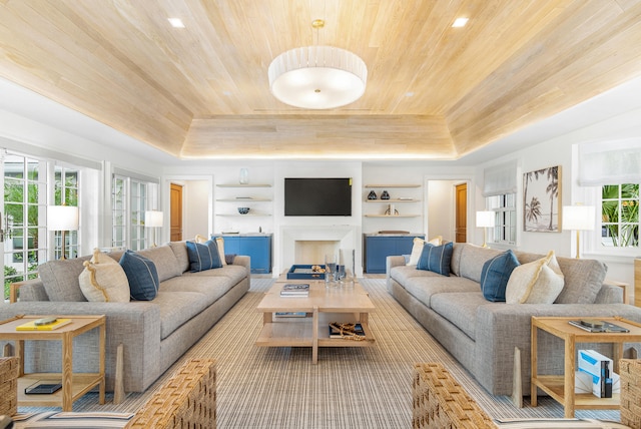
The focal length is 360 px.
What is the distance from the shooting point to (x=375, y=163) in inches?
285

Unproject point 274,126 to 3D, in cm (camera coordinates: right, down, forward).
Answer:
(-80, -154, 626)

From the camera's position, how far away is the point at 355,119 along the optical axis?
6.08 metres

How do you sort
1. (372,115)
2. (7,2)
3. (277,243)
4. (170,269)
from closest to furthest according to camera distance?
(7,2) → (170,269) → (372,115) → (277,243)

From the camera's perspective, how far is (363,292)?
3439 millimetres

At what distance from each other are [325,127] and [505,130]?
2835mm

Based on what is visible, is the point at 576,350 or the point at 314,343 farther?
the point at 314,343

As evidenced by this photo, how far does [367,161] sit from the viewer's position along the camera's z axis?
6973mm

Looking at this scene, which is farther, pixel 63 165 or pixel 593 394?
pixel 63 165

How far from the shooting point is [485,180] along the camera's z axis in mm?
7062

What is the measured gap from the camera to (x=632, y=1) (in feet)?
7.91

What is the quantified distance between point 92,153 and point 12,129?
1.35m

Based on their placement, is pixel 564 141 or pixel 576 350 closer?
pixel 576 350

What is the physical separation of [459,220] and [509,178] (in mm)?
3104

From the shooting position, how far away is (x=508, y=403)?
7.28ft

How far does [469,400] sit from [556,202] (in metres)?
4.66

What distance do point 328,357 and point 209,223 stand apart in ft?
17.4

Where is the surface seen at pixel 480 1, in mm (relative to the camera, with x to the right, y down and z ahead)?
(1256, -1673, 2805)

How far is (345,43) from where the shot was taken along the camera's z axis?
350 centimetres

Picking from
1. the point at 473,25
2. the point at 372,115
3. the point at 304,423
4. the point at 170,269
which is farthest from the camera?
the point at 372,115

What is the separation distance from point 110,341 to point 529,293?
111 inches

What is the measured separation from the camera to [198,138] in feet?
21.4

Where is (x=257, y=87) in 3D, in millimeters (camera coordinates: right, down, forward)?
(-822, -1664, 4688)
